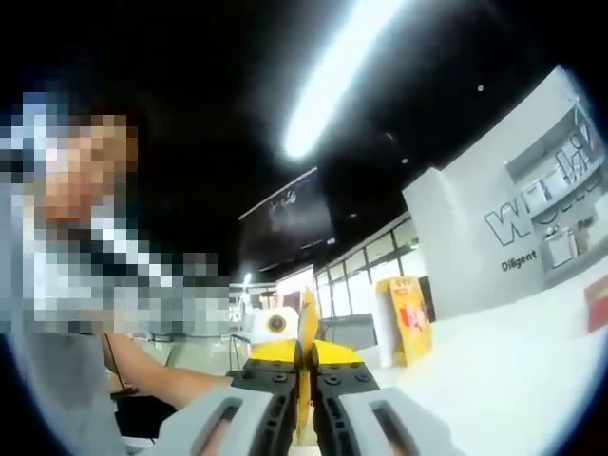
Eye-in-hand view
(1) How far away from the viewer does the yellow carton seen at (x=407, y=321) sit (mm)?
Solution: ~452 mm.
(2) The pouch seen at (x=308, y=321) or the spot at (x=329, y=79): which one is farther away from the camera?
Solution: The spot at (x=329, y=79).
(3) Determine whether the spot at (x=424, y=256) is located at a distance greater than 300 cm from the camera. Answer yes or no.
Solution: No.
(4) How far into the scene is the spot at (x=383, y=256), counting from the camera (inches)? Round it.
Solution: ~153 in.
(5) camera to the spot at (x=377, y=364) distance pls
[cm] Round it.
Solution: ~46 cm.
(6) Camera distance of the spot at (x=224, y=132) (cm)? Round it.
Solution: ~172 cm.
